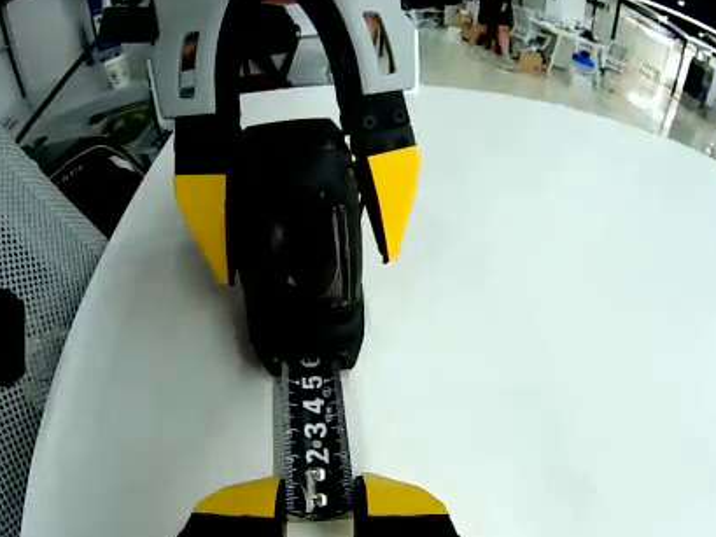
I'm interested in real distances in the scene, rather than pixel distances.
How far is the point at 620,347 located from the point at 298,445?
0.583ft

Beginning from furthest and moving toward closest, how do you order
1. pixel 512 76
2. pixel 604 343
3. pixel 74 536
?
pixel 512 76 → pixel 604 343 → pixel 74 536

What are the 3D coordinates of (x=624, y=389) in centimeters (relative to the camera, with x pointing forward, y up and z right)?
(15.0, -5.9, 14.1)

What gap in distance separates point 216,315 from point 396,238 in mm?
97

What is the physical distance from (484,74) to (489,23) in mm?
1204

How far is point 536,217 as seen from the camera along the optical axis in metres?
0.239

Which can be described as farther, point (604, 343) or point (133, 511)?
point (604, 343)

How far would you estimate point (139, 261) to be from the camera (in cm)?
20.1

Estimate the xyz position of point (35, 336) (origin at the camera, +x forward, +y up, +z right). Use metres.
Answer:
(0.155, -0.037, -0.189)

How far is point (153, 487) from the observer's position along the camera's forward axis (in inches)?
4.43

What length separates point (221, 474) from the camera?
120 millimetres

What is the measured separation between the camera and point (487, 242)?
0.218m

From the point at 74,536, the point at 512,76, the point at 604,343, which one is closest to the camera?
the point at 74,536

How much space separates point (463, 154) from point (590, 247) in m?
0.132

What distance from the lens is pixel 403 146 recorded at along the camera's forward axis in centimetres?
13.4

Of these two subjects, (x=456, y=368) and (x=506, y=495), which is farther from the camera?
(x=456, y=368)

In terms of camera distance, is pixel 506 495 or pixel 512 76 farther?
pixel 512 76

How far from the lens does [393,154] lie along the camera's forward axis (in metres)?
0.134

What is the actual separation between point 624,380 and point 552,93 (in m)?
3.674

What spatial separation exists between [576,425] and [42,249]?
1.049ft

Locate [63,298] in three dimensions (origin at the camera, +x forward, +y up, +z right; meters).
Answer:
(0.185, -0.016, -0.190)

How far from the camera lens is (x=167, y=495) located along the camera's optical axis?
11.1cm

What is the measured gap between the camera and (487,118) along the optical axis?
0.377m
